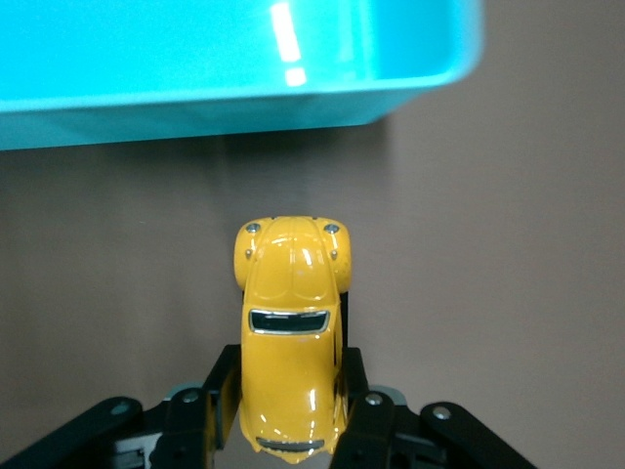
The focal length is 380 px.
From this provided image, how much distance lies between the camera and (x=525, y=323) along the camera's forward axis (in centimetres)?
24.9

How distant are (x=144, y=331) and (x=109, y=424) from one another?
0.136 m

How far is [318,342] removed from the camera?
14.1cm

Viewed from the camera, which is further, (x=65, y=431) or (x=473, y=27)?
(x=473, y=27)

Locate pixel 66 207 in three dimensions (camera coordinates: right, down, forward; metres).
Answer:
(-0.146, -0.018, 0.221)

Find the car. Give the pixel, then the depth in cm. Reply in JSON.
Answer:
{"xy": [292, 292], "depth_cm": 14.4}

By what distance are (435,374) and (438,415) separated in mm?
151

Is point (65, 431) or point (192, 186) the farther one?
point (192, 186)

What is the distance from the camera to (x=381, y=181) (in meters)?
0.234

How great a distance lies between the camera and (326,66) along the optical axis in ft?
0.742

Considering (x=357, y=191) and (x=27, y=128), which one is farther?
(x=357, y=191)

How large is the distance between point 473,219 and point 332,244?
0.130 meters

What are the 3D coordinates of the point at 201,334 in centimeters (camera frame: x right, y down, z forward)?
(-7.0, 5.9, 23.2)

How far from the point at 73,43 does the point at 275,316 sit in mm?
201

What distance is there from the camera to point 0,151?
0.215 m

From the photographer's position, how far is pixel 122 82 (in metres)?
0.218

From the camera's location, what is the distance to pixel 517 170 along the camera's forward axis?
0.241 m

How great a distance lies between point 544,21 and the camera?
0.234 meters
